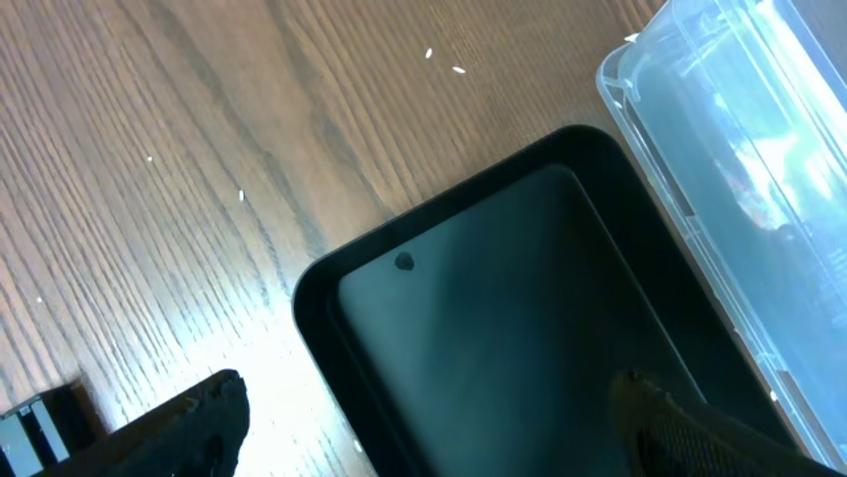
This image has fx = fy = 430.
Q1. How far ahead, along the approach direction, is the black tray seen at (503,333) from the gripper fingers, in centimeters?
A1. around 13.2 centimeters

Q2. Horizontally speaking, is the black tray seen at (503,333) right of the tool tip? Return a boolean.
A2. true

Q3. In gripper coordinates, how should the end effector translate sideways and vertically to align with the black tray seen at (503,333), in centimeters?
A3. right: 4.6 centimeters, then down: 8.8 centimeters

